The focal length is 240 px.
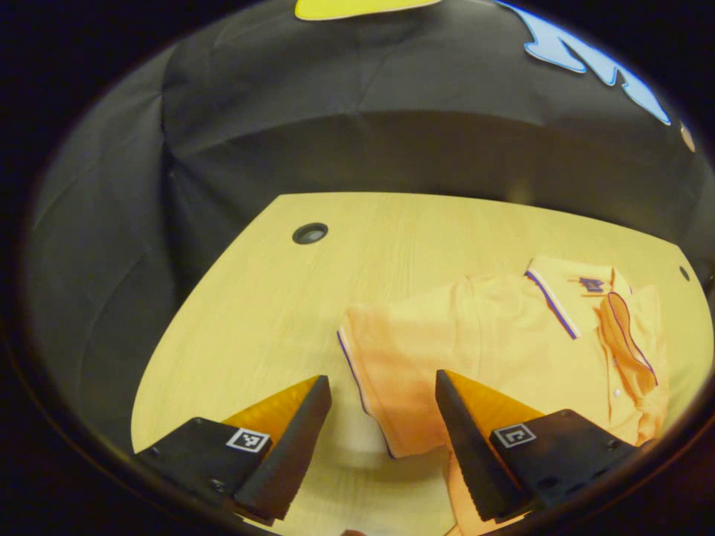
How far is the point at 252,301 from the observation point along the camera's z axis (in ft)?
0.838

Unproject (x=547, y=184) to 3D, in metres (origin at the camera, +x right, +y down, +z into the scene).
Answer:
(0.349, -0.182, 0.313)

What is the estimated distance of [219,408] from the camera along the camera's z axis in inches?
6.13

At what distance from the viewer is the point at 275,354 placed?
20.1cm

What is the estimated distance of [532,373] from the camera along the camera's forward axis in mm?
145

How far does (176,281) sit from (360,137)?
732 millimetres

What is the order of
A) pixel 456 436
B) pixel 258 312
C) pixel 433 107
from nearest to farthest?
1. pixel 456 436
2. pixel 258 312
3. pixel 433 107

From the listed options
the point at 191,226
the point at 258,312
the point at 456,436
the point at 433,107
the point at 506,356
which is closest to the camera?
the point at 456,436

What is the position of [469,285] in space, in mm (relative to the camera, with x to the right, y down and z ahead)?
(121, 21, 236)

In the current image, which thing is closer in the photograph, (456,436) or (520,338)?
(456,436)

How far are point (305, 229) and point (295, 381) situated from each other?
9.96 inches

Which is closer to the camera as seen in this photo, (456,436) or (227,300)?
(456,436)

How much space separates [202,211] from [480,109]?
75.8cm

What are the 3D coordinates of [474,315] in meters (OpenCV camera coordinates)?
(0.113, 0.052, 0.207)

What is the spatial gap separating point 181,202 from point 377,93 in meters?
0.687

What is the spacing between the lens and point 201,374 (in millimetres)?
184

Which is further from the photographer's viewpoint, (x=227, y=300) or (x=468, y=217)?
(x=468, y=217)

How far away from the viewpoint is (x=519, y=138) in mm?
272

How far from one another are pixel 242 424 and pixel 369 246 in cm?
26.5

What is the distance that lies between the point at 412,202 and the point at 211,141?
1.704 feet

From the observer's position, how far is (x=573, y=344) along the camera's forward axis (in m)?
0.148

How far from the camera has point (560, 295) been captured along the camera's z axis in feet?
0.638

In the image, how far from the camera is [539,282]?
8.64 inches
